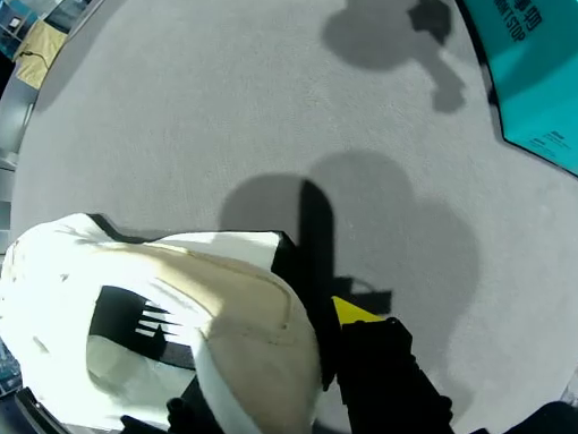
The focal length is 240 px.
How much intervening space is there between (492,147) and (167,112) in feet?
0.855

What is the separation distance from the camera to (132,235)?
0.154m

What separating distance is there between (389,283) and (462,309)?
0.231ft

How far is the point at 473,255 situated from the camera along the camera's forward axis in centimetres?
13.7

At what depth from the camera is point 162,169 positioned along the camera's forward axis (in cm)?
15.4

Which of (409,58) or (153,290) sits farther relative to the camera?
(409,58)

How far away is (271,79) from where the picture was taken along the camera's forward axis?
0.151 meters

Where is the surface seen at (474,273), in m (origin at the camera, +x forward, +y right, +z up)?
(0.136, 0.136, -0.043)

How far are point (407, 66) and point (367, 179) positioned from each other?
104 millimetres

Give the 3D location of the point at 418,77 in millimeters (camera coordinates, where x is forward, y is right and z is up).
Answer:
(144, 99, 109)

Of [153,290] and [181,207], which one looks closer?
[153,290]

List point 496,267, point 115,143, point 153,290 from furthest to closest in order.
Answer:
point 115,143, point 496,267, point 153,290

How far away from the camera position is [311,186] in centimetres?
14.7

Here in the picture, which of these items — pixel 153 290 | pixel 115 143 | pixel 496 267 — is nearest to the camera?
pixel 153 290

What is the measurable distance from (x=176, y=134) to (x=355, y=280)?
159mm

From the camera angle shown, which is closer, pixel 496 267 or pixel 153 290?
pixel 153 290

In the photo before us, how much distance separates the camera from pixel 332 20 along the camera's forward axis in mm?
150

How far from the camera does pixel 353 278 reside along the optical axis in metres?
0.143

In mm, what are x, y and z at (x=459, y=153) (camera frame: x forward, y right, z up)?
(140, 124, 47)

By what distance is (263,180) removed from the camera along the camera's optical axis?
14.9 centimetres

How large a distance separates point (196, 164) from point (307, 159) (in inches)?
2.93

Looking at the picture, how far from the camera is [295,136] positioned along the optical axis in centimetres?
14.8
